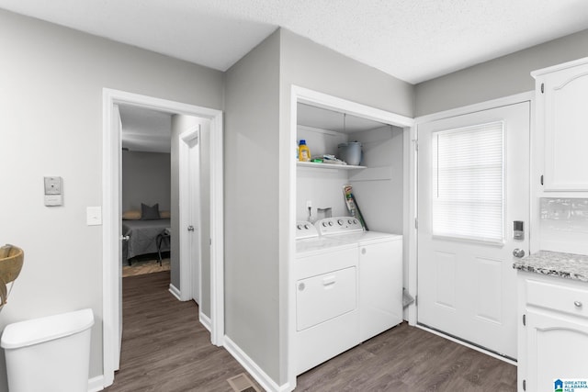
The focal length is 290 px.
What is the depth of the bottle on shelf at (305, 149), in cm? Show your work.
Opposite edges: (304, 139), (304, 161)
True span ≈ 20.3 cm
Span in the image = 161 - 139 = 22 px
Depth = focal length · true span / span in the image = 290 · 20.3 / 22 = 267.6 cm
